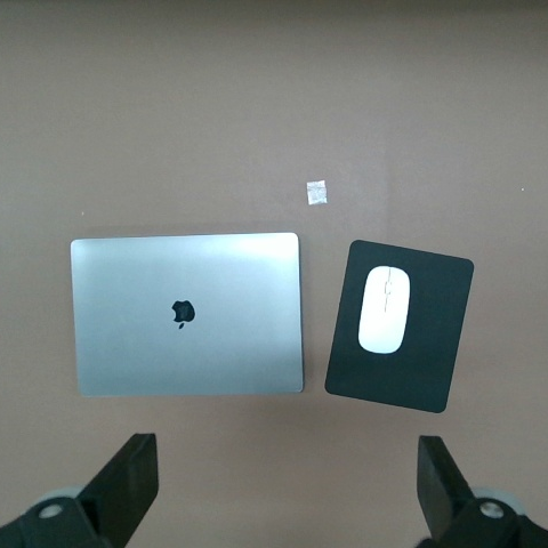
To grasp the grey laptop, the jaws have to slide left.
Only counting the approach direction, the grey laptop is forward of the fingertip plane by 16.2 inches.
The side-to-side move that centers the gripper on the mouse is 3.9 inches to the right.
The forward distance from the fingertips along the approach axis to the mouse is 16.3 inches.
